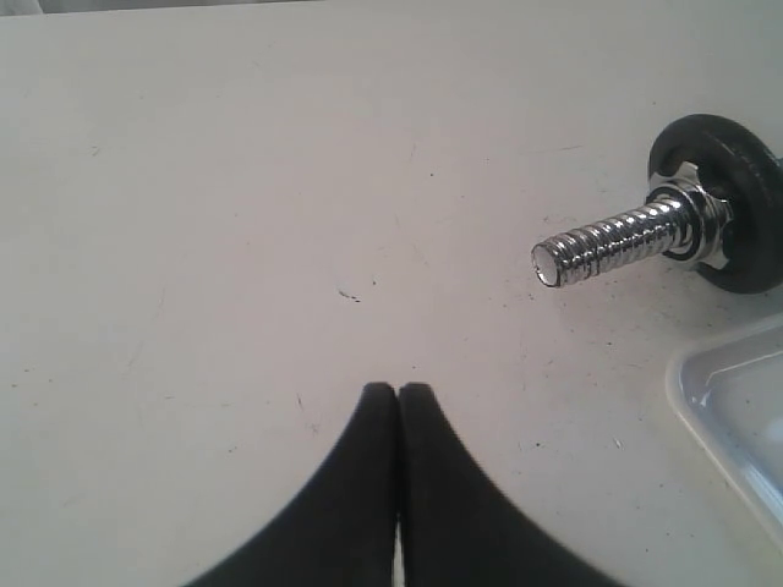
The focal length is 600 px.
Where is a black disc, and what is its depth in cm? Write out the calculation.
Pixel: (740, 171)
Endpoints: (687, 116), (774, 286)
Size in the image = √((774 - 687)² + (286 - 116)²) = 191 px
Physical size ≈ 8.5 cm
Distance from the camera = focal length · physical size / size in the image = 600 · 8.5 / 191 = 26.7 cm
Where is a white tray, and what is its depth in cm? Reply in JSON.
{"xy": [724, 385], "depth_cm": 26.5}
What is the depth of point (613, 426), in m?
0.25
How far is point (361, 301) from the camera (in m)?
0.31
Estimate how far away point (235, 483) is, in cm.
24.2
